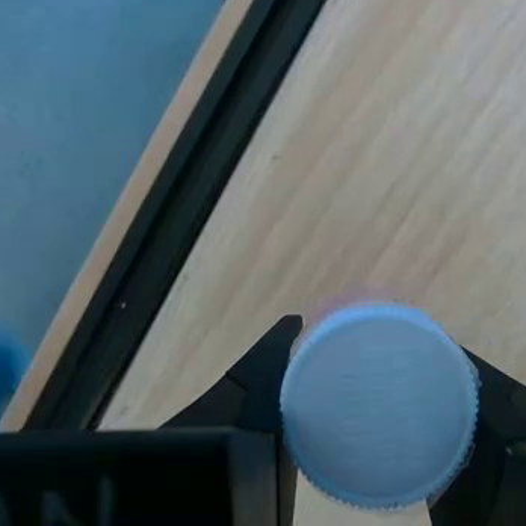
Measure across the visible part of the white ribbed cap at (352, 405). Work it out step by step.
Actual size ≈ 2.5 cm
Endpoints: (281, 405), (476, 405)
Size in the image = 476 − 281 = 195 px
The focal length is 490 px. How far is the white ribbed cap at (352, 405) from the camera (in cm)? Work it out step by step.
Distance = focal length × actual size / size in the image = 490 × 2.5 / 195 = 6.3 cm
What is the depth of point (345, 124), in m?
0.13
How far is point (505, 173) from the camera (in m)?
0.13
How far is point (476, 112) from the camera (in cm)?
12.7
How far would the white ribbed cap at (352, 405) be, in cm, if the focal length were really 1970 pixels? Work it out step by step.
Distance = focal length × actual size / size in the image = 1970 × 2.5 / 195 = 25.3 cm
